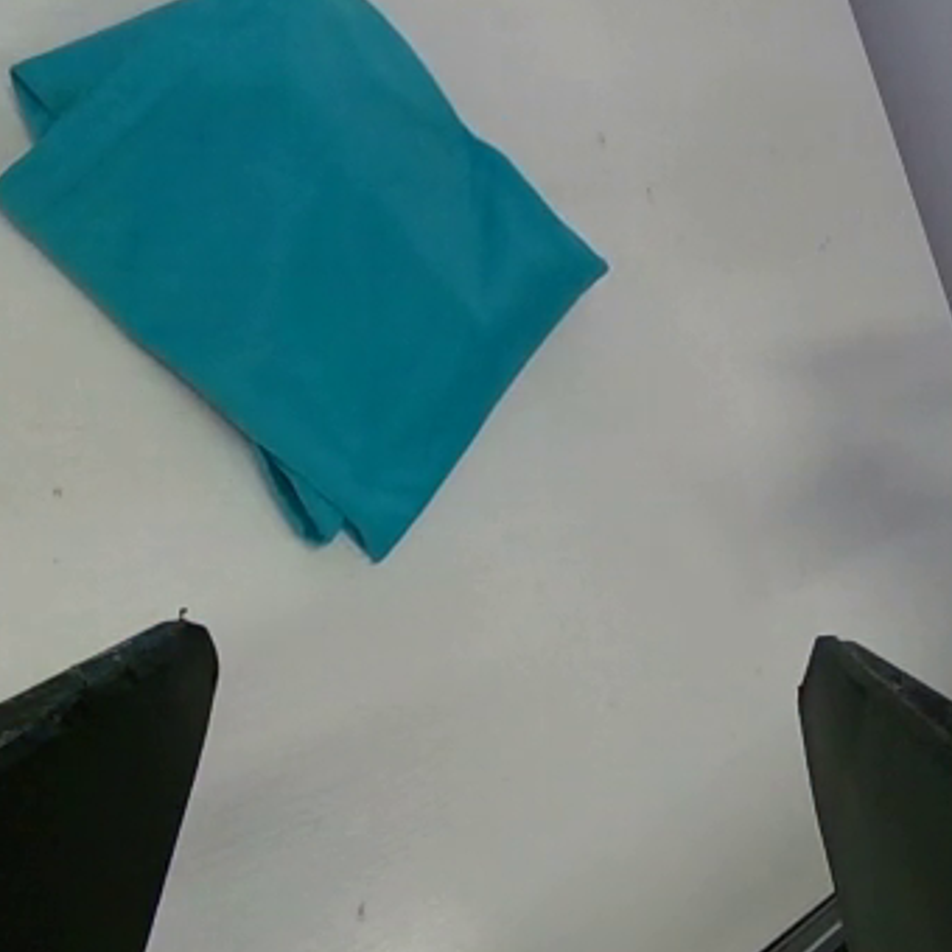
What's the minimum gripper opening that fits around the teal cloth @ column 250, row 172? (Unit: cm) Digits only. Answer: 18.9
